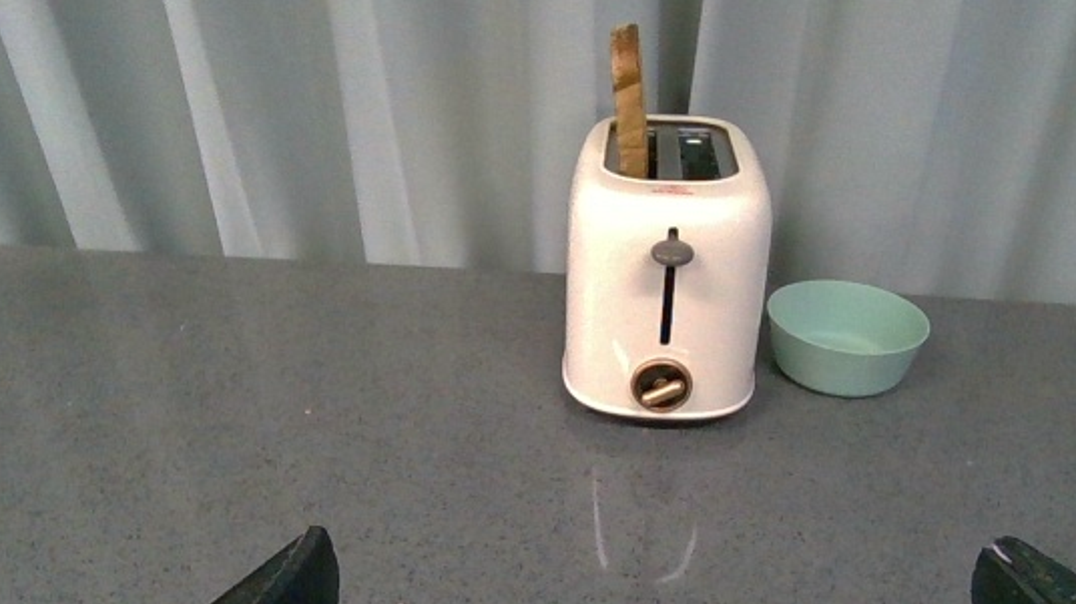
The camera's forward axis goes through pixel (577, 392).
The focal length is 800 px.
1. What is the 3D position of the cream toaster relative to the camera, given as x, y, z in cm with axes x right, y down, z forward?
(5.2, -8.1, 45.5)
